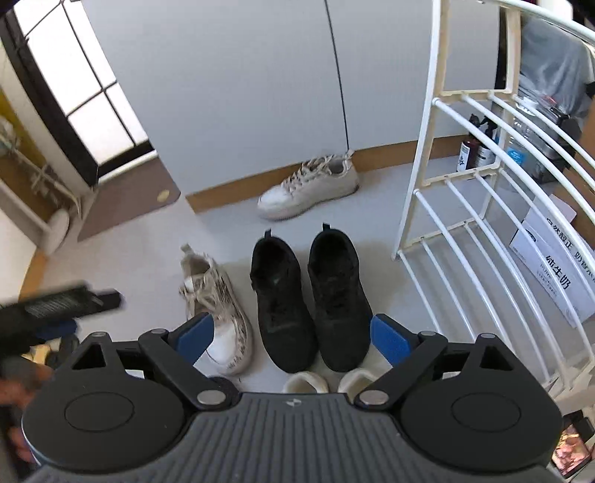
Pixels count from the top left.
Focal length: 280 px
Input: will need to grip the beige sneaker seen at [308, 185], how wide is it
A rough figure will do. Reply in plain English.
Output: Edge to edge, the beige sneaker seen at [308, 185] spans 105mm.
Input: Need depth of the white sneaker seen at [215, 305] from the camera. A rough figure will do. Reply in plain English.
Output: The camera sees the white sneaker seen at [215, 305] at a depth of 523mm.
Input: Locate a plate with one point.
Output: I can't see the plate here.
